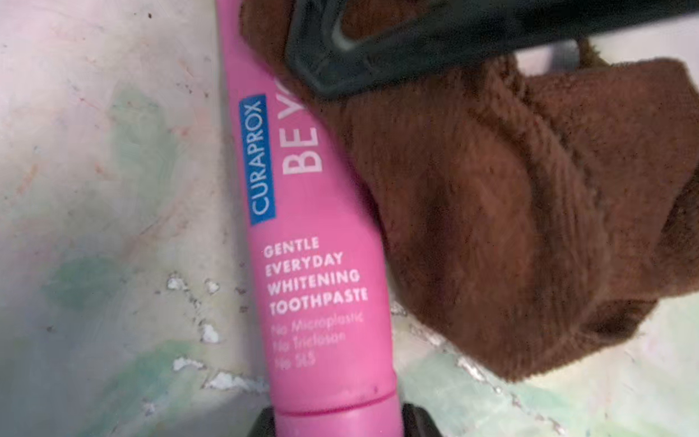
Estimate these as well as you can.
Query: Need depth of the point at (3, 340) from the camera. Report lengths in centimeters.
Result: 9.6
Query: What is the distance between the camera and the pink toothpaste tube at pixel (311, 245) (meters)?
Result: 0.084
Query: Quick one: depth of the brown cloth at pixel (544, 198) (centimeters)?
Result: 7.9
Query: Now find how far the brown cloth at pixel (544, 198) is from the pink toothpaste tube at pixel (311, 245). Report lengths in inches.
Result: 2.0
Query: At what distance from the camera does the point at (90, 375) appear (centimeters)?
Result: 9.7
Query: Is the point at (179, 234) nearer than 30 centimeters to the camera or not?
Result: Yes.
